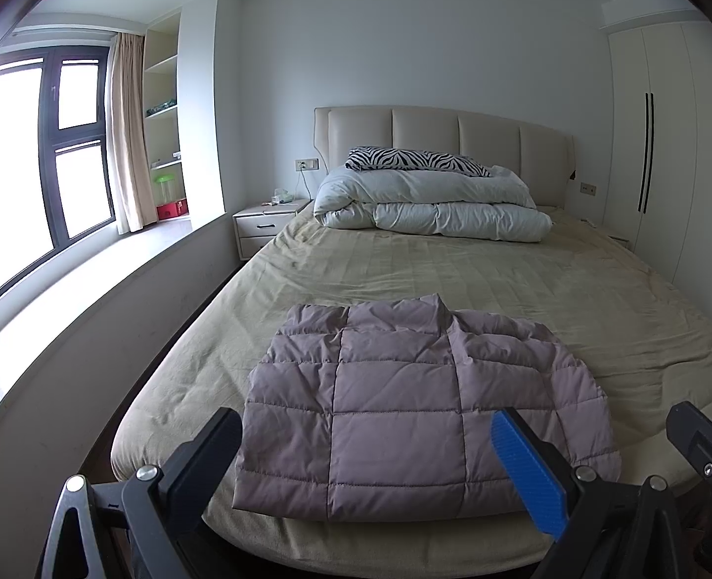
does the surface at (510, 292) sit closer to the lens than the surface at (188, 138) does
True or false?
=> true
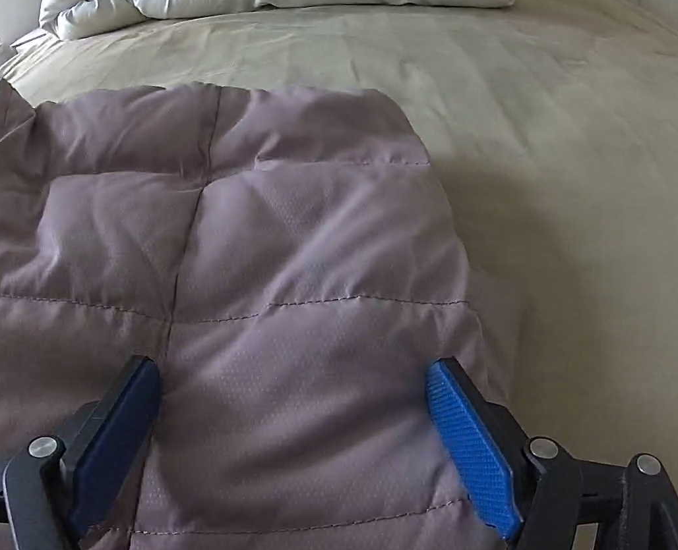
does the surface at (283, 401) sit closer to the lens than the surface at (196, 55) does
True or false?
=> true
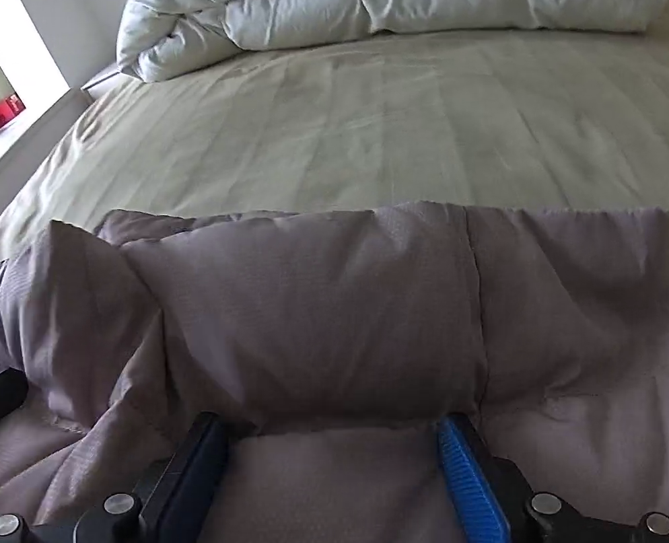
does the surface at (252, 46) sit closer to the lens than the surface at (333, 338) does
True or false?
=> false
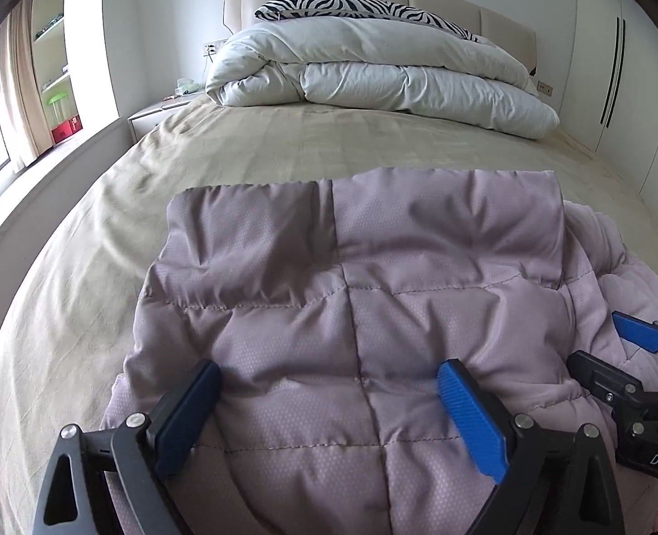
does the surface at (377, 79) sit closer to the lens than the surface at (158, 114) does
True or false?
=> true
